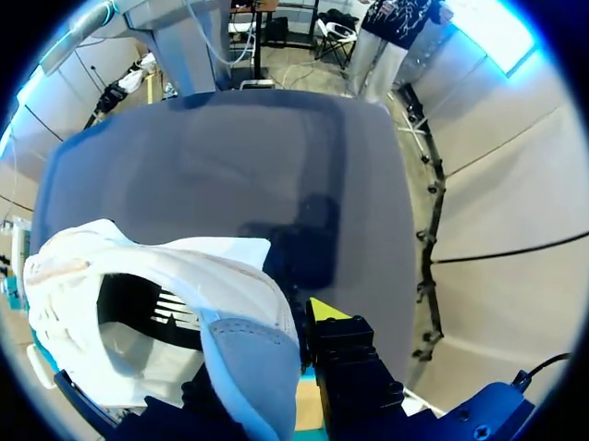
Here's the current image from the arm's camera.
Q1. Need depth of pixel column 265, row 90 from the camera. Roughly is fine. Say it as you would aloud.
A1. forty-seven centimetres

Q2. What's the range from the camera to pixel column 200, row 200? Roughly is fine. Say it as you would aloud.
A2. thirty-nine centimetres

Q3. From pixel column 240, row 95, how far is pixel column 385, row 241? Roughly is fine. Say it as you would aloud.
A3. fifty-five centimetres

